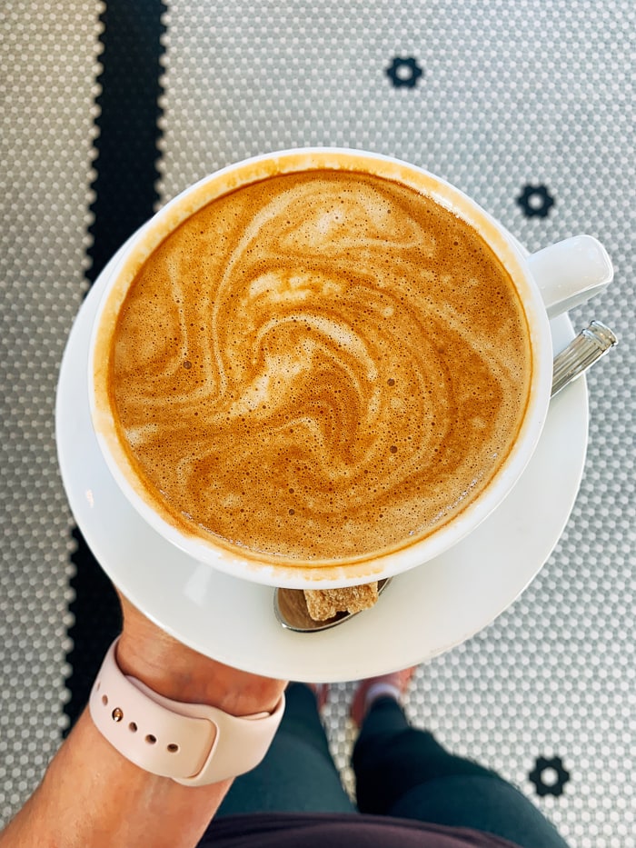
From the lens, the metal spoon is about 30.7 centimeters away.
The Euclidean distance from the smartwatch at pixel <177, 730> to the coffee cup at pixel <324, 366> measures 12.3 centimeters.
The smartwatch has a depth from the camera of 32.8 centimeters.
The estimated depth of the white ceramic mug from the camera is 28.4 centimeters.
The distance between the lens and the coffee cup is 29.2 centimeters.
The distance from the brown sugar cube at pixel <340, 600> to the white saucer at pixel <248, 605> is 2.9 centimeters.
